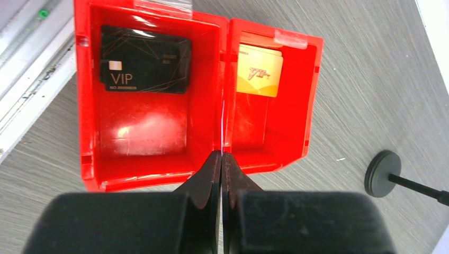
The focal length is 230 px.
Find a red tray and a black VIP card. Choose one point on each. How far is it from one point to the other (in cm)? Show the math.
Red tray: at (152, 133), depth ≈ 27.5 cm
Black VIP card: at (145, 56), depth ≈ 23.7 cm
Gap in the image plane ≈ 8.1 cm
Depth gap = 27.5 - 23.7 = 3.8 cm
Distance = √(gap in the image plane² + depth gap²) = √(8.1² + 3.8²) = 8.9 cm
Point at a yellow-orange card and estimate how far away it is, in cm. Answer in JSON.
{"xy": [261, 61], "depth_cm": 28.9}
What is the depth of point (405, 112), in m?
0.505
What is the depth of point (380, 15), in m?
0.401
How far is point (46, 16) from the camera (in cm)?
24.0
